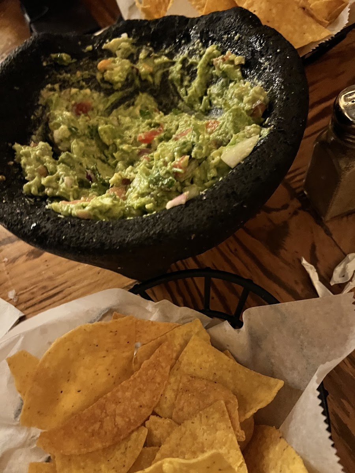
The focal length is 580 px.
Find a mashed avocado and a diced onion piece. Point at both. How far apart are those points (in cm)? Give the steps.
Mashed avocado: at (138, 135), depth ≈ 33.7 cm
Diced onion piece: at (239, 151), depth ≈ 29.1 cm
Gap in the image plane ≈ 5.6 cm
Depth gap = 33.7 - 29.1 = 4.6 cm
Total distance = sqrt(gap in the image plane^2 + depth gap^2) = sqrt(5.6^2 + 4.6^2) = 7.2 cm
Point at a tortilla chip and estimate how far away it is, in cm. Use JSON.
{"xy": [113, 411], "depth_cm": 30.6}
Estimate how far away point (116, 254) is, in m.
0.275
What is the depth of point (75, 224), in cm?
28.5
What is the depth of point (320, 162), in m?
0.342
